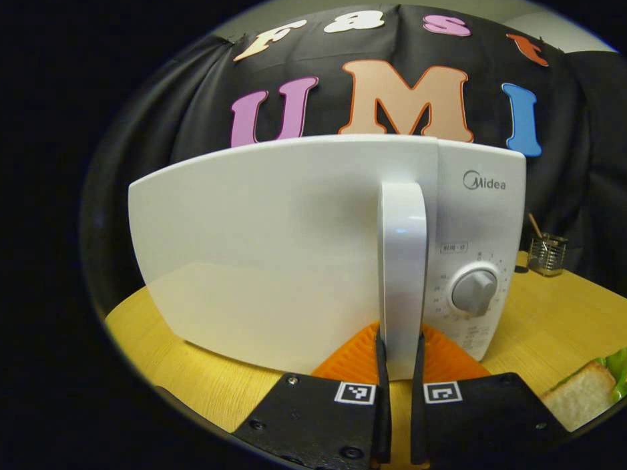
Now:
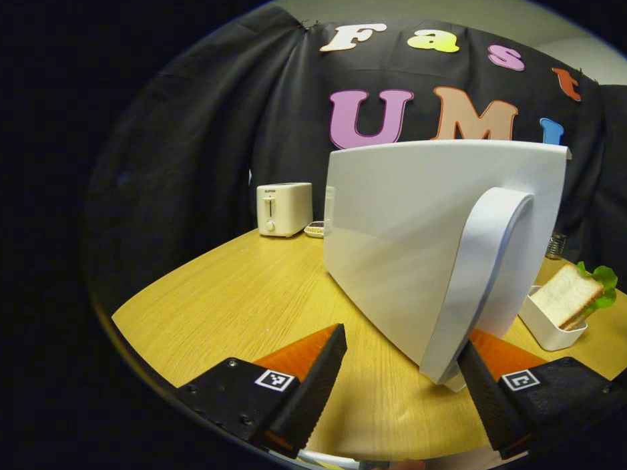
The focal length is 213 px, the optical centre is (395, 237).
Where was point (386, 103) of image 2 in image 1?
[286, 97]
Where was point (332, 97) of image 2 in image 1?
[233, 105]
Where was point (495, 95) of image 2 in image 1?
[433, 61]
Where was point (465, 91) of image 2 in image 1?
[389, 61]
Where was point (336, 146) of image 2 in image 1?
hidden
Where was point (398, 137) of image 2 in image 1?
[301, 133]
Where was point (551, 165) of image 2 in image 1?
moved
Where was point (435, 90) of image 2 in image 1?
[345, 67]
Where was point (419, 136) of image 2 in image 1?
[327, 128]
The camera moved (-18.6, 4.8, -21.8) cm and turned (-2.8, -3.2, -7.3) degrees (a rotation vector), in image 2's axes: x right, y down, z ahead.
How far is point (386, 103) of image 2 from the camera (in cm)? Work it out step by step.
Same point in image 1: (286, 97)
Lens distortion: too large to triangulate
Depth by eye: about 62.5 cm
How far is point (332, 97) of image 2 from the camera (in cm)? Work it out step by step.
Same point in image 1: (233, 105)
Lens distortion: too large to triangulate
Depth by eye: about 62.8 cm
